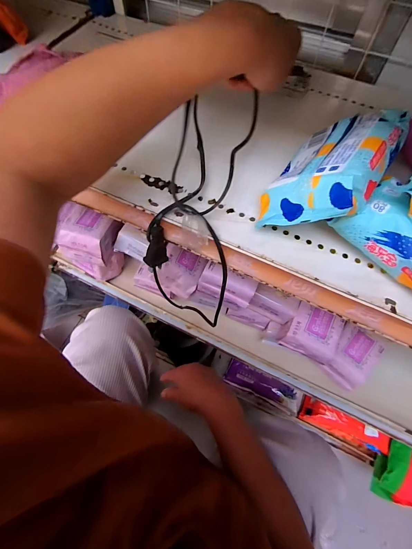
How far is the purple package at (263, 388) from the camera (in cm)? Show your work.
Edges: (227, 367), (300, 405)
Physical size ~ 22.4 cm
Size in pixels = sqrt((300 - 227)**2 + (405 - 367)**2) = 82 px
Focal length ~ 280 px
Distance from the camera = focal length * physical size / size in pixels = 280 * 22.4 / 82 = 76.5 cm
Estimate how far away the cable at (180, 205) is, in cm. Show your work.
Edges: (253, 88), (208, 325)
Physical size ~ 27.6 cm
Size in pixels = sqrt((253 - 208)**2 + (325 - 88)**2) = 241 px
Distance from the camera = focal length * physical size / size in pixels = 280 * 27.6 / 241 = 32.1 cm
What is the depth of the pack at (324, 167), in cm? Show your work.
Edges: (257, 226), (408, 114)
Physical size ~ 18.3 cm
Size in pixels = sqrt((408 - 257)**2 + (226 - 114)**2) = 188 px
Distance from the camera = focal length * physical size / size in pixels = 280 * 18.3 / 188 = 27.3 cm
